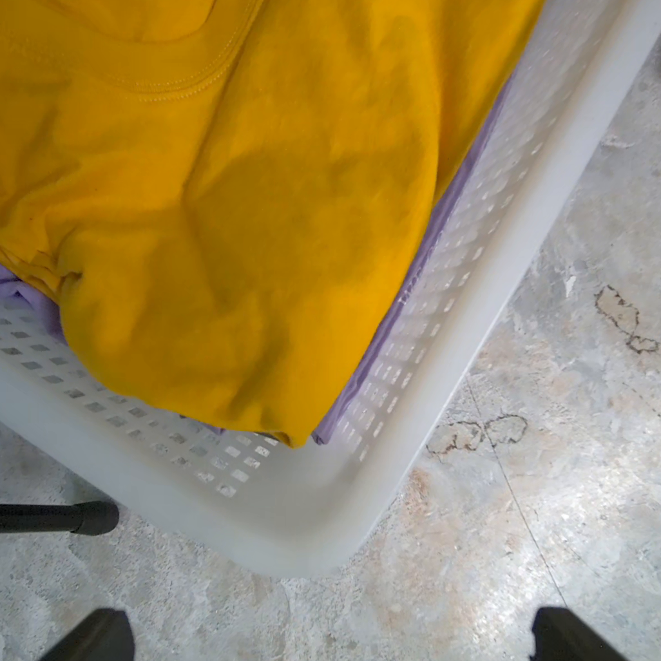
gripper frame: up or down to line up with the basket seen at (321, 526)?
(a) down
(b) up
a
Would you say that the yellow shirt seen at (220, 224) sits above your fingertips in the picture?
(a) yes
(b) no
a
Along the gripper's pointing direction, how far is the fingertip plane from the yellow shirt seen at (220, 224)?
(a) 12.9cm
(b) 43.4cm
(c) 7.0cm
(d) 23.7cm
a
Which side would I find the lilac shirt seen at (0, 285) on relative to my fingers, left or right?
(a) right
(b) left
b
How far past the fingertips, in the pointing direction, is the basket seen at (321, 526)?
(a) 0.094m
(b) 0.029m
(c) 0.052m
c
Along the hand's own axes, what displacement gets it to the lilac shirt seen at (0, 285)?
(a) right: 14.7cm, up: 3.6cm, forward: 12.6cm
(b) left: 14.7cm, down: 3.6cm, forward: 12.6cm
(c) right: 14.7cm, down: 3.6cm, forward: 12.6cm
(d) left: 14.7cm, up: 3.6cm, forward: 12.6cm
d
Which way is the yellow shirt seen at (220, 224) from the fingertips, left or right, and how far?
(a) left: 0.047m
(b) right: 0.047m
a
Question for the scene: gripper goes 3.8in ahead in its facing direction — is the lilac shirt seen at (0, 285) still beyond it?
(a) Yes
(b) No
a
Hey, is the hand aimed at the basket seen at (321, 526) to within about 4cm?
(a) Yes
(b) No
a
